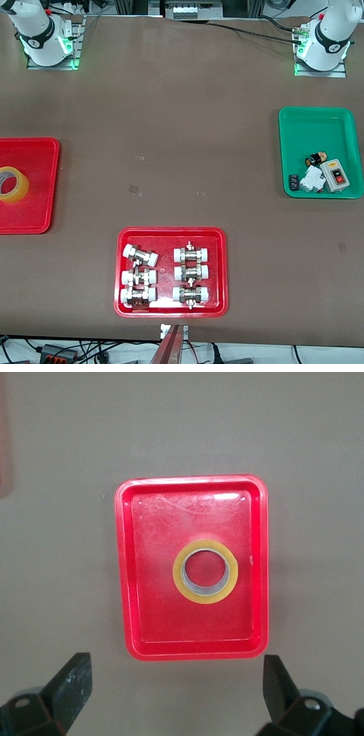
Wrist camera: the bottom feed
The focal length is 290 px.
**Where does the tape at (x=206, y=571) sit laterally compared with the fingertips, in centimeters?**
Approximately 2.7 cm right.

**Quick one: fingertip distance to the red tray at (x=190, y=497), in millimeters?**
407 mm.

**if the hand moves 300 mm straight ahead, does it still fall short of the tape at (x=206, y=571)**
yes

